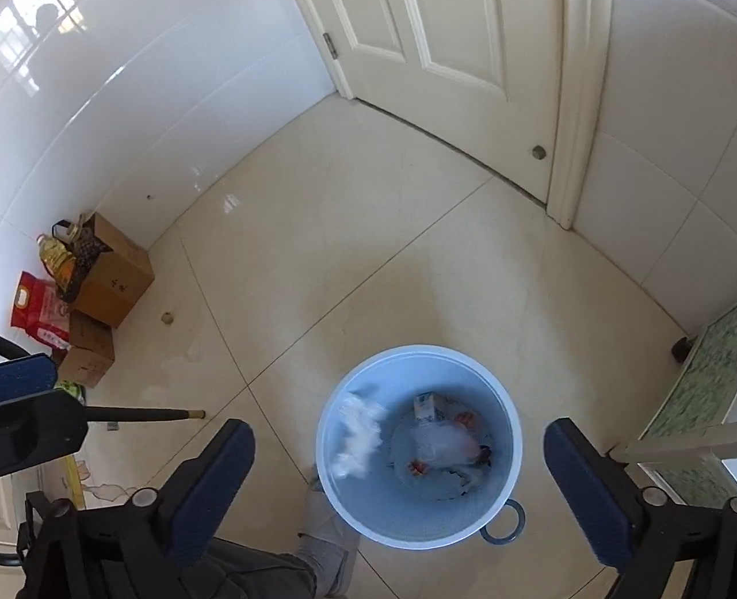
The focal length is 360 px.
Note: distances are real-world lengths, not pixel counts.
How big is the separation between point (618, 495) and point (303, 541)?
0.647m

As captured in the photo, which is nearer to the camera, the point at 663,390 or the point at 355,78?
the point at 663,390

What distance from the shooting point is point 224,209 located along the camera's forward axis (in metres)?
1.130

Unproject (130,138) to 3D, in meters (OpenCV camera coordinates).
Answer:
(-0.799, -0.541, 0.897)

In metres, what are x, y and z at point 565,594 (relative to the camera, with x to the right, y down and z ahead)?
(0.365, 0.562, 0.420)

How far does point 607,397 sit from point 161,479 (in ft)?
3.677

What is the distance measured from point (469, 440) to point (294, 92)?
4.215 ft

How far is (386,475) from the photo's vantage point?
1.842ft

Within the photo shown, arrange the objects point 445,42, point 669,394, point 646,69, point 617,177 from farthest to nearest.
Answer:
point 445,42, point 617,177, point 669,394, point 646,69

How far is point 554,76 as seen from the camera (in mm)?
464

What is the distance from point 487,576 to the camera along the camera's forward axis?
0.489m

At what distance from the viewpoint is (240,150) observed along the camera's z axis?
1213 millimetres

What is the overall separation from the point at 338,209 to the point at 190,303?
1.734 feet

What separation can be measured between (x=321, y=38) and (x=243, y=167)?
553 mm

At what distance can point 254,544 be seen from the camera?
0.641m

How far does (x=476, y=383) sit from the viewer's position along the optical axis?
0.450 meters

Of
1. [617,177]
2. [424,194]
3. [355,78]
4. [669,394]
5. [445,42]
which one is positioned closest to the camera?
[669,394]

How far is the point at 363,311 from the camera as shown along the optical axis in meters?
0.806

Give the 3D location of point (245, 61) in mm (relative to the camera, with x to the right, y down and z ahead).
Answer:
(-437, -819, 971)

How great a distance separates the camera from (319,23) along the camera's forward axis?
3.038ft

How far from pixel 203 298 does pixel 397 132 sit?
2.564 ft

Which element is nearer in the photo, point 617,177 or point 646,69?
point 646,69
